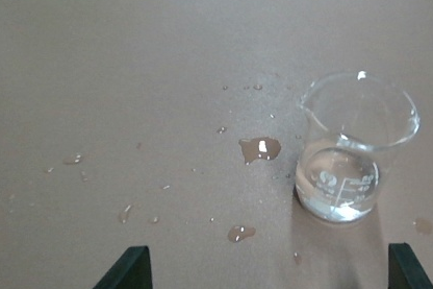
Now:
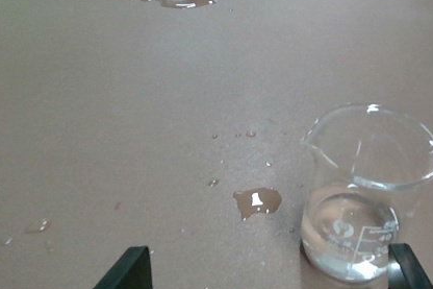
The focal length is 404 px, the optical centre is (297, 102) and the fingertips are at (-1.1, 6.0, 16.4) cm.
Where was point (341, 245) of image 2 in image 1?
[326, 192]
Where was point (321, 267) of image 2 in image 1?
[309, 208]
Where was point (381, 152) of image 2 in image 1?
[366, 116]
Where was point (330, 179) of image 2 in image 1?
[322, 136]
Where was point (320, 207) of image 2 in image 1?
[313, 157]
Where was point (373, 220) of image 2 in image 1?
[358, 172]
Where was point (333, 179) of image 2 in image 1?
[324, 136]
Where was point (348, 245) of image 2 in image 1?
[331, 192]
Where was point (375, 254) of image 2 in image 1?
[354, 200]
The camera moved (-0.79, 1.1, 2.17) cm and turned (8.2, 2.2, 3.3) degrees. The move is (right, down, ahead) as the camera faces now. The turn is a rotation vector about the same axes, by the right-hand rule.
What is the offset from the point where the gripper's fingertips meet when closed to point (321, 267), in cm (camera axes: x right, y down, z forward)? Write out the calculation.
In image 1: (309, 208)
Lens distortion: small
With the camera's turn undone = (309, 208) rotated by (-8.2, -2.2, -3.3) degrees = (302, 272)
Shift in x = 302 - 321 = -19 px
Pixels from centre = 302 - 297 = 5 px
Depth = (focal length · move right - pixels from centre · move ahead) / shift = (404 · (-0.79) - 5 · 2.17) / (-19) = (-319.16 - 10.85) / (-19) = -330.01 / (-19) = 17.4 cm
Right of the camera = (x - centre x) · depth / focal length = (321 - 297) · 17.4 / 404 = 1.0 cm
Down from the camera = (y - centre y) · depth / focal length = (267 - 102) · 17.4 / 404 = 7.1 cm
From the fingertips = (right, down, depth) - fingertips = (1.0, 7.1, 17.4) - (-1.1, 6.0, 16.4) = (2.1, 1.1, 1.0) cm
Between the fingers? maybe
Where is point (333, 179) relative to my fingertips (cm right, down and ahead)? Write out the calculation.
In image 1: (324, 136)
Lens distortion: small
With the camera's turn undone = (324, 136) rotated by (-8.2, -2.2, -3.3) degrees = (313, 194)
Shift in x = 313 - 333 = -20 px
Pixels from centre = 313 - 297 = 16 px
Depth = (focal length · move right - pixels from centre · move ahead) / shift = (404 · (-0.79) - 16 · 2.17) / (-20) = (-319.16 - 34.72) / (-20) = -353.88 / (-20) = 17.7 cm
Right of the camera = (x - centre x) · depth / focal length = (333 - 297) · 17.7 / 404 = 1.6 cm
Down from the camera = (y - centre y) · depth / focal length = (179 - 102) · 17.7 / 404 = 3.4 cm
From the fingertips = (right, down, depth) - fingertips = (1.6, 3.4, 17.7) - (-1.1, 6.0, 16.4) = (2.7, -2.6, 1.3) cm
Between the fingers? no
